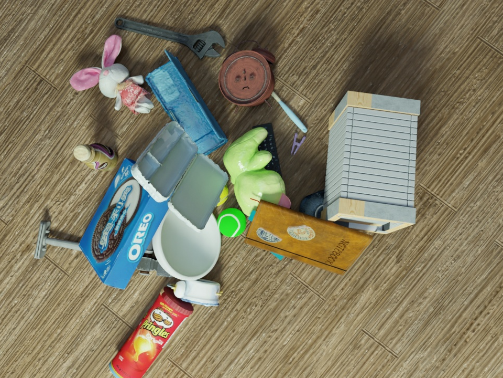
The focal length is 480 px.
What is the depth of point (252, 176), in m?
0.983
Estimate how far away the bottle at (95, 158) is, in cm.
106.1
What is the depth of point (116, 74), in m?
1.059
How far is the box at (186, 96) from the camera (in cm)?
106.9
